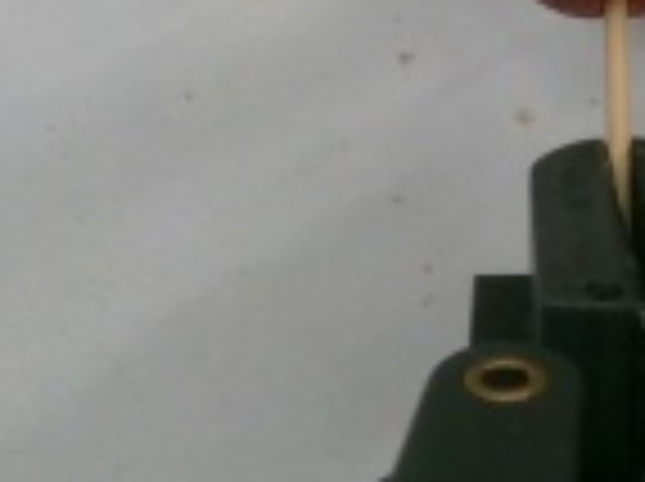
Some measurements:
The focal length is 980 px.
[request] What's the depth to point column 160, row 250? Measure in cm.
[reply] 15 cm.
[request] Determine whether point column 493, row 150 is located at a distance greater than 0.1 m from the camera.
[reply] Yes.
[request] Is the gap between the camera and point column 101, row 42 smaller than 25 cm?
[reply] Yes.
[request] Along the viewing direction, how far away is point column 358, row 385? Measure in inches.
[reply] 6 in.
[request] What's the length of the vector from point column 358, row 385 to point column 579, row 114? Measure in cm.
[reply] 6 cm.
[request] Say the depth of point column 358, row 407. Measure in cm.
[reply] 14 cm.
